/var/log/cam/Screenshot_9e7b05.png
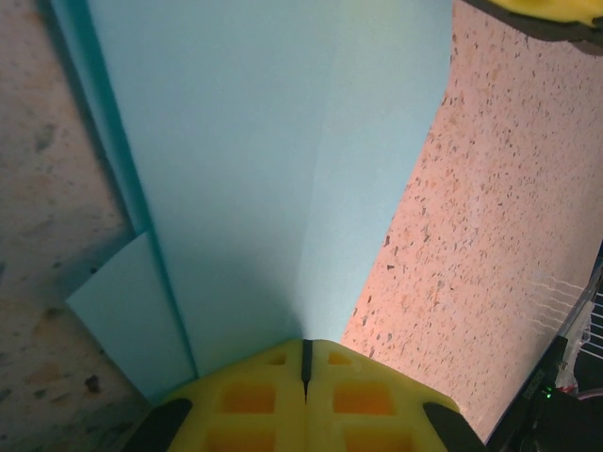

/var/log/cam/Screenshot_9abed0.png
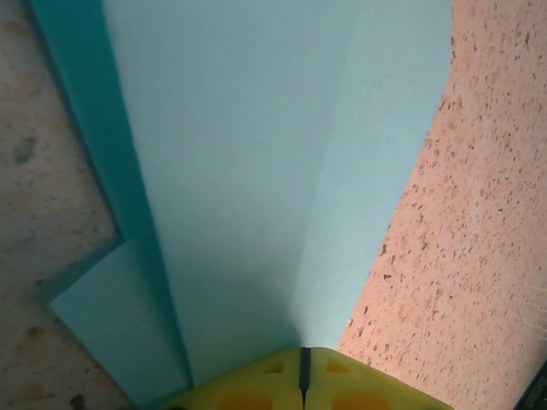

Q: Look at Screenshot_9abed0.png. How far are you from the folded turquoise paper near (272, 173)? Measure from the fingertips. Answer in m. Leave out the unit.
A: 0.050
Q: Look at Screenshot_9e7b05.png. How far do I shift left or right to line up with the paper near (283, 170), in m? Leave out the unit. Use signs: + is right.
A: -0.005
